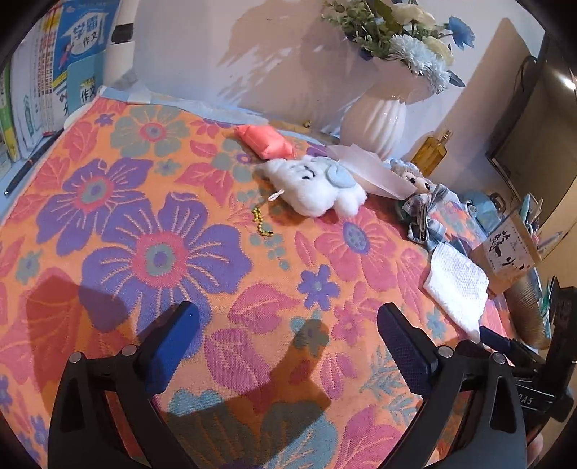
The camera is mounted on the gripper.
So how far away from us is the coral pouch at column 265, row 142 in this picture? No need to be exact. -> 21 centimetres
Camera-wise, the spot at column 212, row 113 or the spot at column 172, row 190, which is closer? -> the spot at column 172, row 190
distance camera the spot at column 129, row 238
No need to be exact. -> 12 centimetres
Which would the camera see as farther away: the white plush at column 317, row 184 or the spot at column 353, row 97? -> the spot at column 353, row 97
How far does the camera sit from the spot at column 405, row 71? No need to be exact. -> 19 centimetres
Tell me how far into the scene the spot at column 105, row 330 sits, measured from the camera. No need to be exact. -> 8 centimetres
